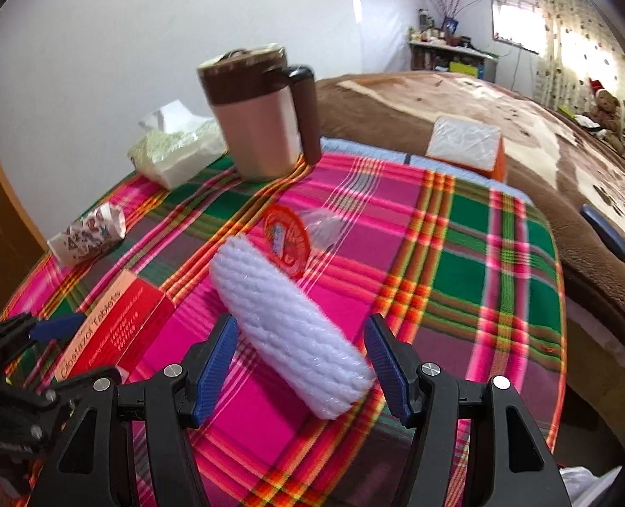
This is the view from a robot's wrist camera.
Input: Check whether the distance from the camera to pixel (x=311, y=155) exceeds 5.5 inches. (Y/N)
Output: Y
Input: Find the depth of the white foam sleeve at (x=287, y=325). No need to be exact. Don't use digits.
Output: four inches
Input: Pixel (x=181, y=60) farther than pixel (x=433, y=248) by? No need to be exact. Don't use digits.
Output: twenty-five inches
